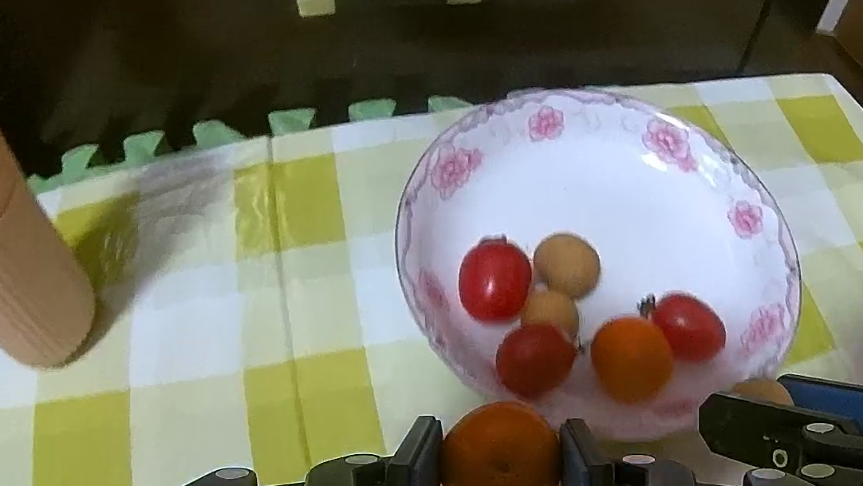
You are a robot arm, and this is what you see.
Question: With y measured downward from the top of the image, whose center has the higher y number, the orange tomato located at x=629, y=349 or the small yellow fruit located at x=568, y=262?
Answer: The orange tomato.

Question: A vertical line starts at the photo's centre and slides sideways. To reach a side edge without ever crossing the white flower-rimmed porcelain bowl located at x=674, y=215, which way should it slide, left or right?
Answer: Left.

